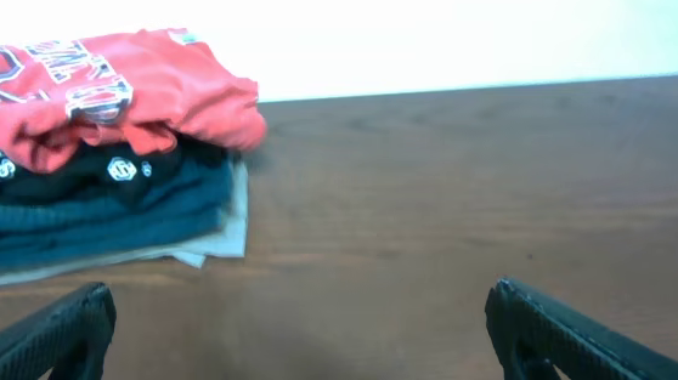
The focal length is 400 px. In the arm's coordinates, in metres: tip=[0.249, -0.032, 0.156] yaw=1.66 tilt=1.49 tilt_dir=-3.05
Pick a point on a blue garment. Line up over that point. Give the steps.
Blue garment: pixel (20, 225)
Going straight down, the gripper lands: below the picture
Error right in the picture ~ -0.201 m
Error up in the picture ~ 0.153 m
Picture right, in the arm's axes = (cos(yaw), sin(yaw)) = (cos(1.66), sin(1.66)) = (-0.089, 0.996)
Picture up, in the arm's axes = (-sin(yaw), cos(yaw)) = (-0.996, -0.089)
Move = error right * picture right + error up * picture up = -0.201 * (-0.089, 0.996) + 0.153 * (-0.996, -0.089) = (-0.134, -0.214) m
New position = tip + move = (0.249, -0.032) + (-0.134, -0.214) = (0.115, -0.246) m
Length of the move = sqrt((-0.134)**2 + (-0.214)**2) = 0.252 m
Already lined up (within 0.02 m)? 0.252 >= 0.02, so no
